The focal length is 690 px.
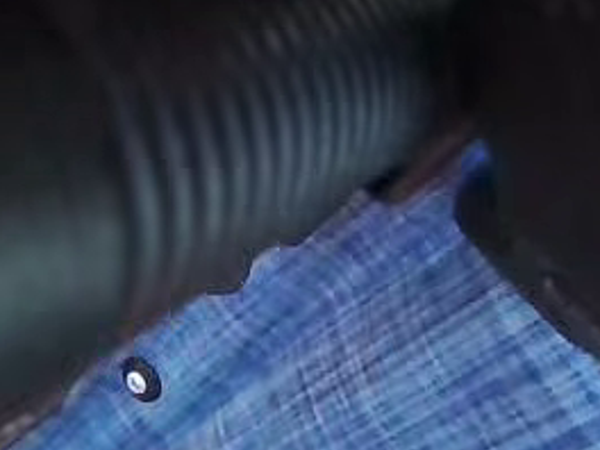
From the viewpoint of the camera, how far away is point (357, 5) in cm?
6.3

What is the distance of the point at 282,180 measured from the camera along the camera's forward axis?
2.29 inches

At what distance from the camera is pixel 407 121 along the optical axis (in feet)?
0.222

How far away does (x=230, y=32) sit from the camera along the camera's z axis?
5.4 cm

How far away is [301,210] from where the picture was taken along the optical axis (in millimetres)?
62

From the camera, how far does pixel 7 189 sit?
0.042m

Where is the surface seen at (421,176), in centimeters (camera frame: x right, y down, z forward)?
(1.2, -0.5, 7.5)

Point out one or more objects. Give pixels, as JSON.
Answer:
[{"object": "ribbed black rubber grip", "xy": [239, 128]}]

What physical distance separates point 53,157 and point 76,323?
0.012 metres

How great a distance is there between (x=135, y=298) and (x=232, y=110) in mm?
16

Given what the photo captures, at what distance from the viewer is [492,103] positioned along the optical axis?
2.65 inches

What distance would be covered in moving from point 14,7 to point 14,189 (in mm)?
13

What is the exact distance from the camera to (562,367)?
0.563ft

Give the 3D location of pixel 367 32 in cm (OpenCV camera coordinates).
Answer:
(0.6, -1.7, 6.2)
